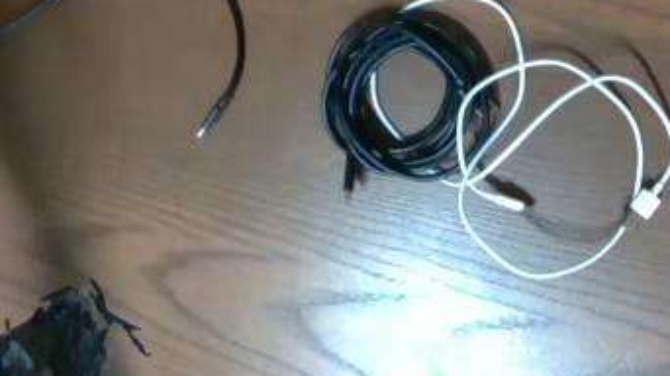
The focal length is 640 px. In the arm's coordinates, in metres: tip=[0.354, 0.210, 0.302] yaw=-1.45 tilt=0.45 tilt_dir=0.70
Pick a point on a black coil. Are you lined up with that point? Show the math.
Black coil: pixel (418, 32)
Where the gripper would land: (532, 154)
Offset right in the picture ≈ -0.070 m
Offset up in the picture ≈ 0.074 m
Picture right, in the arm's axes = (cos(yaw), sin(yaw)) = (cos(-1.45), sin(-1.45)) = (0.121, -0.993)
Picture up, in the arm's axes = (-sin(yaw), cos(yaw)) = (0.993, 0.121)
Move = offset right × picture right + offset up × picture up = -0.070 × (0.121, -0.993) + 0.074 × (0.993, 0.121) = (0.065, 0.078) m
Goal = tip + move = (0.354, 0.210) + (0.065, 0.078) = (0.419, 0.288) m
Length of the move = √(0.065² + 0.078²) = 0.102 m
Lined up (within 0.02 m)? 0.102 ≥ 0.02, so no
